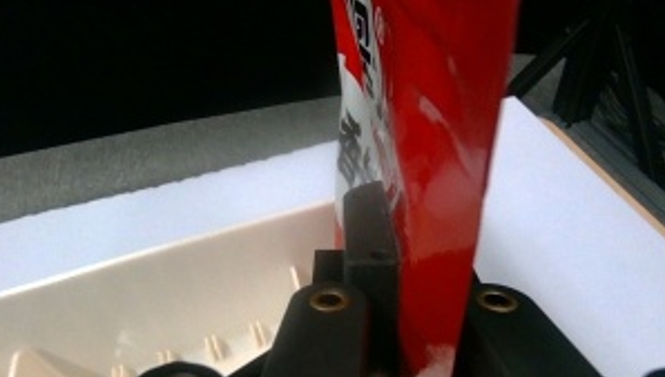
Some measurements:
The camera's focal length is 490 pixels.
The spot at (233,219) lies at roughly 0.35 metres from the camera.
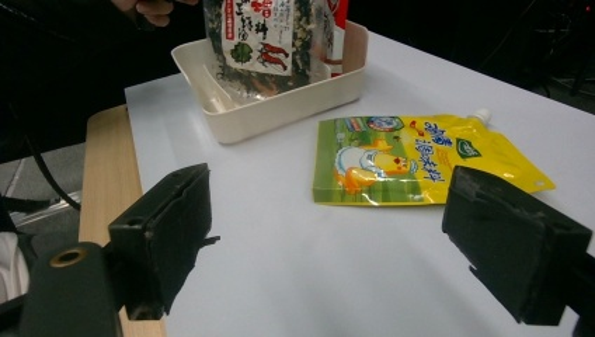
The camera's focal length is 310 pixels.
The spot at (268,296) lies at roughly 0.23 metres from the camera.
